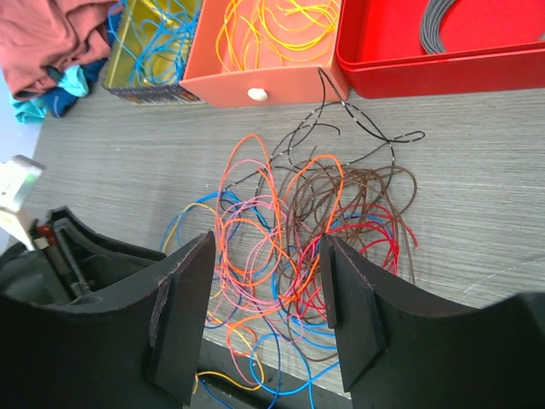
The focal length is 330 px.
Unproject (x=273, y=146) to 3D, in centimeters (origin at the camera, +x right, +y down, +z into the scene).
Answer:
(0.0, -6.6, 38.1)

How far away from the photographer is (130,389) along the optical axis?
0.234 ft

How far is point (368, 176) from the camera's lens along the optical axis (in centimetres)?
31.3

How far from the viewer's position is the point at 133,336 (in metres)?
0.066

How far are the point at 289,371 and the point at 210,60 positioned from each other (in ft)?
1.221

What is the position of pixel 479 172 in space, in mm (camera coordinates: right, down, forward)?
(172, -26, 276)

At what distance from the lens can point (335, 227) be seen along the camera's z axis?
1.049 feet

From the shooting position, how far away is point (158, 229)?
0.443 metres

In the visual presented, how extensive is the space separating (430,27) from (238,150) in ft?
0.766

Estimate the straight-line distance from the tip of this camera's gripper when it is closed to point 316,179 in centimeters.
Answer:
20.2

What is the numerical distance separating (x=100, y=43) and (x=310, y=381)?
60.6 cm

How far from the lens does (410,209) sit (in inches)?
11.65

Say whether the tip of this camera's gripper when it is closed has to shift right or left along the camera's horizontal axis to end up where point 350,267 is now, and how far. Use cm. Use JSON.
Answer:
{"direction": "right", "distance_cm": 2.7}

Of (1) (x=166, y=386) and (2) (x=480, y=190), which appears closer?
(1) (x=166, y=386)

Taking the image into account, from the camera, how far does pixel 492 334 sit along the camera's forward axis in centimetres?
4.2

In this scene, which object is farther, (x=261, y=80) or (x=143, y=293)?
(x=261, y=80)

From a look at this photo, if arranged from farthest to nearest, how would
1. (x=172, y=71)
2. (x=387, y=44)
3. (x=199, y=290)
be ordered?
(x=172, y=71)
(x=387, y=44)
(x=199, y=290)

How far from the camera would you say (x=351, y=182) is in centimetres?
32.6

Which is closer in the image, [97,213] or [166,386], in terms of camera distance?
[166,386]

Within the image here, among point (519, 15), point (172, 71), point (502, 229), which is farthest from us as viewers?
point (172, 71)

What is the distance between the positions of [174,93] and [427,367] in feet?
1.459

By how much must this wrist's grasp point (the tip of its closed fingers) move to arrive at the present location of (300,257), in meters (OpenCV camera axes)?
(0.029, 0.035, 0.180)

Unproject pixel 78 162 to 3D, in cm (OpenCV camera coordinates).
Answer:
(-33.6, -7.2, 57.0)

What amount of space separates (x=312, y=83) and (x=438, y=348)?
306 mm

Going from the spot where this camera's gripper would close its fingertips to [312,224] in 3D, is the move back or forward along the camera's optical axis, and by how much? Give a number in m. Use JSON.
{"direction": "forward", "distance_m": 0.187}

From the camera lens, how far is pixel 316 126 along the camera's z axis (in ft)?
1.176

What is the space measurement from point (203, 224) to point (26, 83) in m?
0.443
